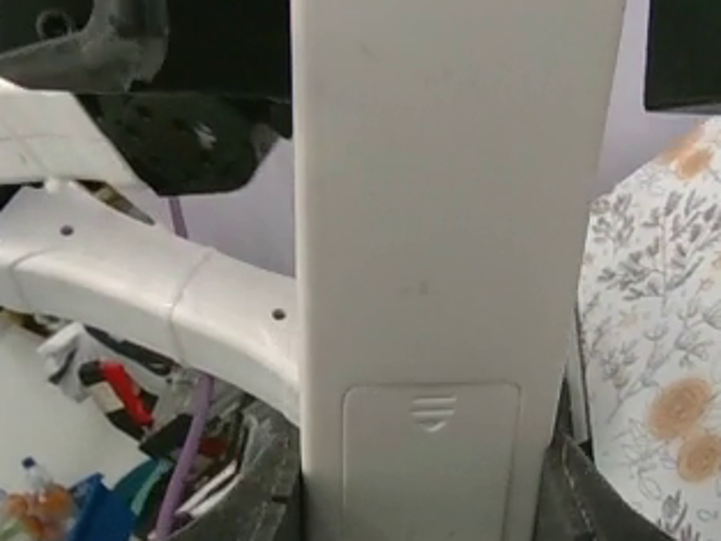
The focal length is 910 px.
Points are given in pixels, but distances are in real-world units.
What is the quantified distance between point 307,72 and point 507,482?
0.063m

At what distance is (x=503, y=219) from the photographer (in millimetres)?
107

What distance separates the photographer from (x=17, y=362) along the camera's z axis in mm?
2541

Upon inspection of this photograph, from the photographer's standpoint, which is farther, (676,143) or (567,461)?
(676,143)

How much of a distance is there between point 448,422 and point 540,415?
0.012m

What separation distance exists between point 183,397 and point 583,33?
39.11 inches

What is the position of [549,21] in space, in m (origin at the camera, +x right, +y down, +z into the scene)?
(0.020, -0.026, 0.096)

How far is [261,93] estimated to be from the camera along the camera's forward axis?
0.170 m

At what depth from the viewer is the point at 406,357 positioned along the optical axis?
11.5 cm

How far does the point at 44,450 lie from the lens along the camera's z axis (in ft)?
8.214

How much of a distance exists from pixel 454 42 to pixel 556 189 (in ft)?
0.069

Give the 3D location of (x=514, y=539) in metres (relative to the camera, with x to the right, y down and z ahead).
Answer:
(0.023, 0.040, 0.129)

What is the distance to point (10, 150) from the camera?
38.9 centimetres

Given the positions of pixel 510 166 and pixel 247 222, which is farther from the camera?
pixel 247 222

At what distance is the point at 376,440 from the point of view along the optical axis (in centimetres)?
12.1

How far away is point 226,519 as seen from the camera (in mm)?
104

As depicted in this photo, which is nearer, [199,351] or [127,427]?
[199,351]

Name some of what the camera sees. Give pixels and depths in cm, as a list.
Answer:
- closed battery cover (434, 489): 12.5 cm
